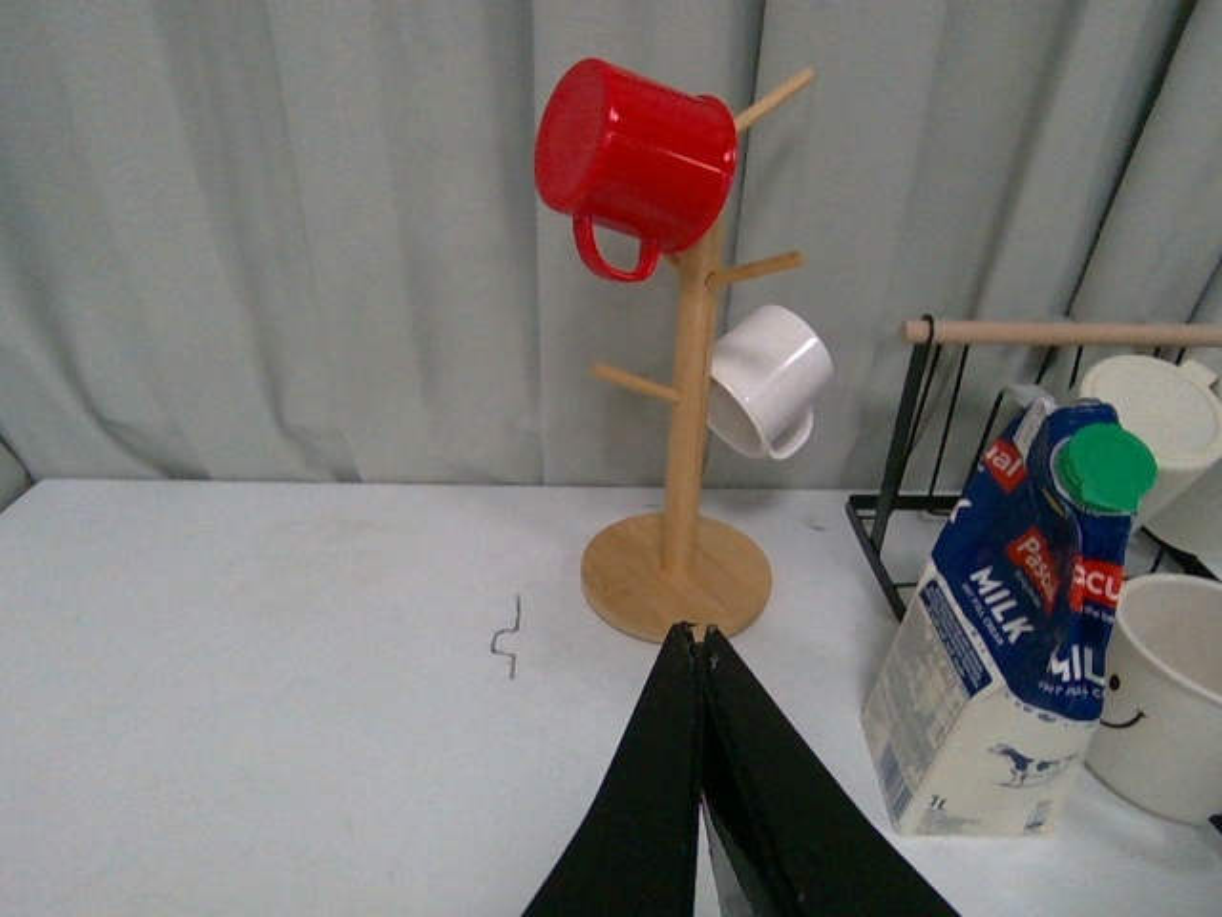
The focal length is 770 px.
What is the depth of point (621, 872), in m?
0.061
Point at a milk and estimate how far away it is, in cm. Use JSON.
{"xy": [1009, 650], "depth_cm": 30.1}
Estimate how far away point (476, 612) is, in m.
0.484
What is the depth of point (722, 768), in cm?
7.8
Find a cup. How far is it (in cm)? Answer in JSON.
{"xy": [1167, 698], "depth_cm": 33.8}
